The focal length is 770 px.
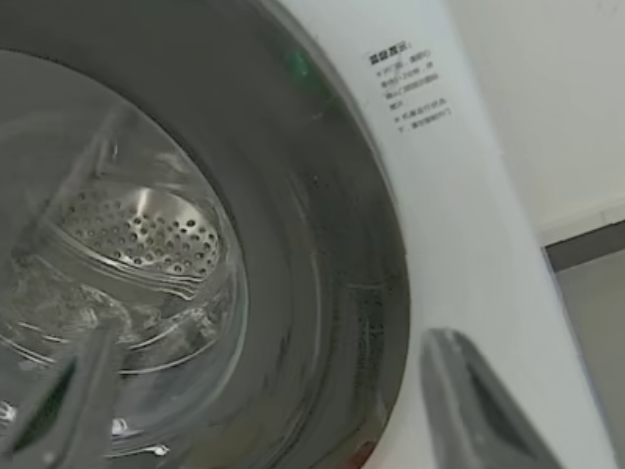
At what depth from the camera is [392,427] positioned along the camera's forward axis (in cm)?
52.9

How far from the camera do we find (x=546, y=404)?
504 millimetres

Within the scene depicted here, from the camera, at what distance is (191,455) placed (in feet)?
1.737

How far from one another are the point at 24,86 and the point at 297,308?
0.214m

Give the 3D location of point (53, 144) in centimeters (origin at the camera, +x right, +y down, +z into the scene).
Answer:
(-16.9, -5.8, 50.0)

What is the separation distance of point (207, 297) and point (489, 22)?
23.31 inches

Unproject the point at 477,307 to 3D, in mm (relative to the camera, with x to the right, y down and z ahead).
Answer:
(98, 44, 476)

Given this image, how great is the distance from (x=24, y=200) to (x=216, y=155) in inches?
7.20

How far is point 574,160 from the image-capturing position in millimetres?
1046

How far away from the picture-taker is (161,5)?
373 mm

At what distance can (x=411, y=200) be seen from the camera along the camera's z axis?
449 mm

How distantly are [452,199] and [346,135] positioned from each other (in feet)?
0.293

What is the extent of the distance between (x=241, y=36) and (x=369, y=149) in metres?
0.082

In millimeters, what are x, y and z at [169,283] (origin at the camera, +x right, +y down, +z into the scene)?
(-106, 36, 557)

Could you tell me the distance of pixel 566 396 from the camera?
50.0 centimetres

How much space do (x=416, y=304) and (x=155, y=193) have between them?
0.614 ft

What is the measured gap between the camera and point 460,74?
0.416 m

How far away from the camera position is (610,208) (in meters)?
1.067

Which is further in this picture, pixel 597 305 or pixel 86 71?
pixel 597 305
